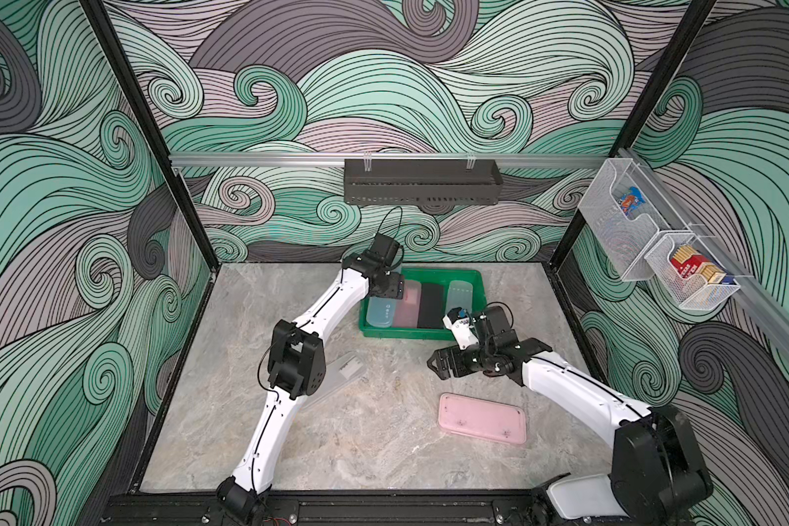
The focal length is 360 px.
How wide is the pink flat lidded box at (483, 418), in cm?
9.4
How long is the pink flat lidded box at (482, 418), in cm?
21.4
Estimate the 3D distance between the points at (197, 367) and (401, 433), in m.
0.575
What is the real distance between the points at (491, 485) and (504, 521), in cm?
7.1
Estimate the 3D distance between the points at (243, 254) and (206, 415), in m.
0.569
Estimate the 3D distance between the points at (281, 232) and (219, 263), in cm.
26.4
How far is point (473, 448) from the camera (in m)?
0.850
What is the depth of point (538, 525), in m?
0.684
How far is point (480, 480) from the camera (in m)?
0.802
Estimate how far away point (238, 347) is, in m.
1.027
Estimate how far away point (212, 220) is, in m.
1.144
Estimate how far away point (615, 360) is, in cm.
98.7
